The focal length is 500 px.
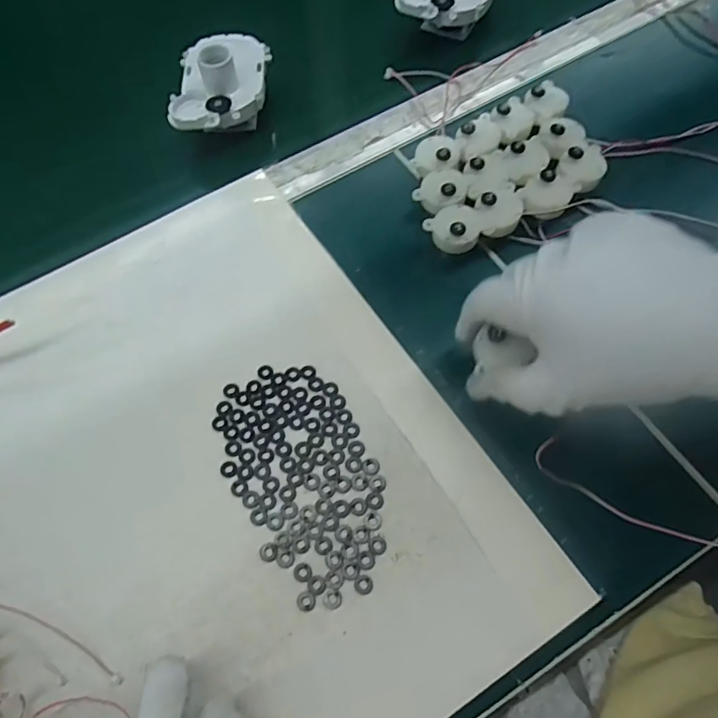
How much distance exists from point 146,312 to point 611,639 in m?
0.408

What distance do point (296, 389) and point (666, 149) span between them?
0.342 metres

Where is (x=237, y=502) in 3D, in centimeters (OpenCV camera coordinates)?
(-7.3, 8.7, 29.3)

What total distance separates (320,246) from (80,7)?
26.94 inches

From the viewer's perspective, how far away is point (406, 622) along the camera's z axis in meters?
0.264

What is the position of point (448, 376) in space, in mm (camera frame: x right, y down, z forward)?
(58, 12, 330)

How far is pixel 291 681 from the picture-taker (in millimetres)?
249

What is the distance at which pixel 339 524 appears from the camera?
11.31 inches

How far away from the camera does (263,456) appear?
0.306 metres

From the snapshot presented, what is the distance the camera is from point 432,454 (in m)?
0.306

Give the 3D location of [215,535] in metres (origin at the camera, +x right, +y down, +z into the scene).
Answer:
(-0.085, 0.104, 0.285)

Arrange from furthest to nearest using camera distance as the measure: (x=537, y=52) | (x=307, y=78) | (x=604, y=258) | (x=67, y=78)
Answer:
(x=307, y=78) > (x=67, y=78) > (x=537, y=52) > (x=604, y=258)

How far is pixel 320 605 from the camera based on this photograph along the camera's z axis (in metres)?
0.267

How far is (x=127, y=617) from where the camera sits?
26.4 centimetres

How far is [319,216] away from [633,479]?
29.3 centimetres

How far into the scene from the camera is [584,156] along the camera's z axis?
376 millimetres

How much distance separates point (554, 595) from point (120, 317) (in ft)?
1.074

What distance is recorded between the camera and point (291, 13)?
829 millimetres

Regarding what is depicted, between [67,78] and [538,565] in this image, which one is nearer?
[538,565]

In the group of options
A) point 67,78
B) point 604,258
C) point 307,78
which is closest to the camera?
point 604,258

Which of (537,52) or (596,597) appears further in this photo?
(537,52)

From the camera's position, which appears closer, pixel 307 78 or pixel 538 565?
pixel 538 565

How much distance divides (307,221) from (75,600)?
292 millimetres
